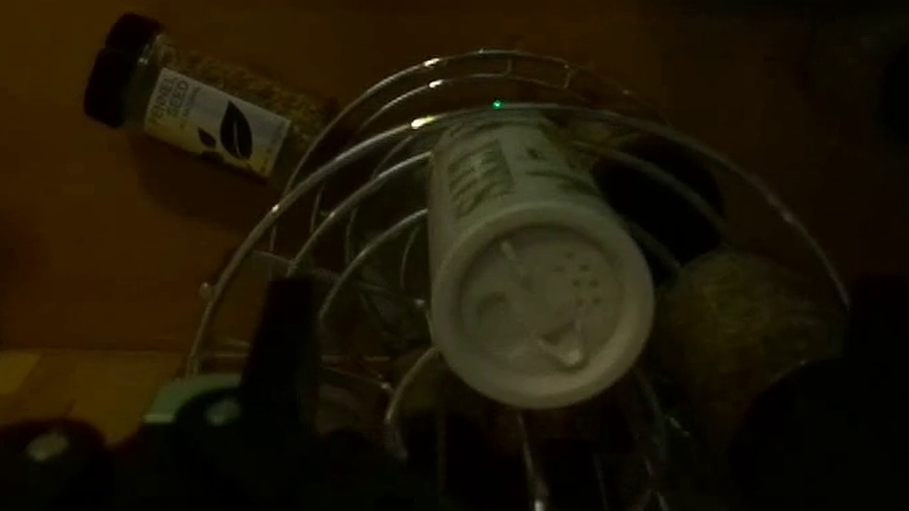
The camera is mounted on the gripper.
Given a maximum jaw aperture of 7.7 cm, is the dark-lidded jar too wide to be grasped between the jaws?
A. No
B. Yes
A
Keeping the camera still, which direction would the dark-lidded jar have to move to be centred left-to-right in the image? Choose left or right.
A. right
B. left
A
